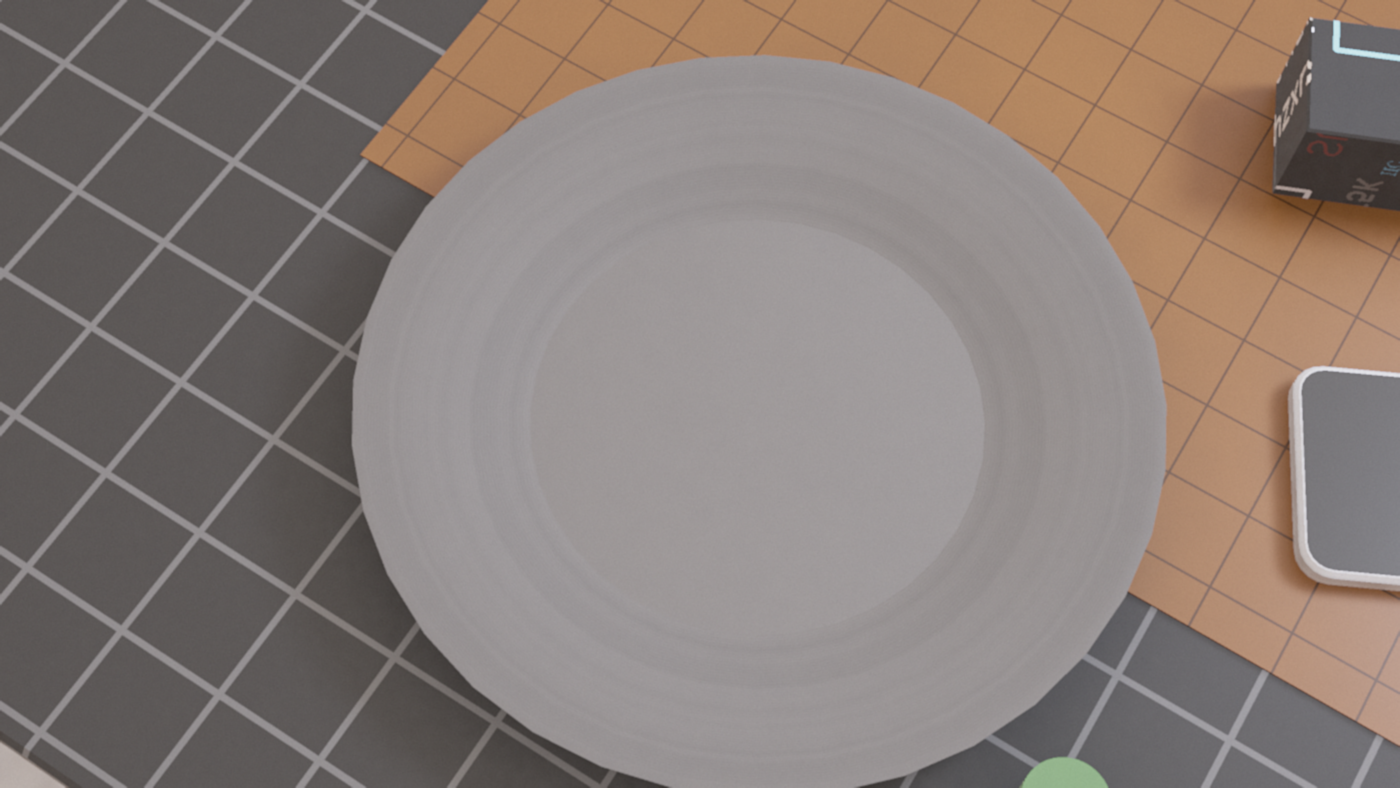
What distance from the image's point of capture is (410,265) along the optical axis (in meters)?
0.575

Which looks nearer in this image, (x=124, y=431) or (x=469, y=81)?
(x=124, y=431)

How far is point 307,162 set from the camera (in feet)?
2.017

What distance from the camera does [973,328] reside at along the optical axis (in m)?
0.584

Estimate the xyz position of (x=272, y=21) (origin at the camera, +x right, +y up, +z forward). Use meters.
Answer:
(-0.145, 0.126, 0.638)

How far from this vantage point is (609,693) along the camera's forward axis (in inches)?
20.64

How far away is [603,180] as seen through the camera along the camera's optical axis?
59.8cm

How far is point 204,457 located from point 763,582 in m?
0.174

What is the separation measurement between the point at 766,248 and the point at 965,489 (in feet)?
0.330

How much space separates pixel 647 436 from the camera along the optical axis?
56.9 cm

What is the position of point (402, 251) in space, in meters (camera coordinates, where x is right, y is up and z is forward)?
(-0.091, 0.044, 0.576)

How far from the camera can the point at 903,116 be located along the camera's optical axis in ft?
1.972

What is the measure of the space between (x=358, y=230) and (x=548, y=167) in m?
0.065

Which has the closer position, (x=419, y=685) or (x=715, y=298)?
(x=419, y=685)

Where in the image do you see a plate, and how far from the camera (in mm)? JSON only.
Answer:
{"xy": [759, 425], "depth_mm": 571}

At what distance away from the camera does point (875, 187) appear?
600 millimetres

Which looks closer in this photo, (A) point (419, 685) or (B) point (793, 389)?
(A) point (419, 685)

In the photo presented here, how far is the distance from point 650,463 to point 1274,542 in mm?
187
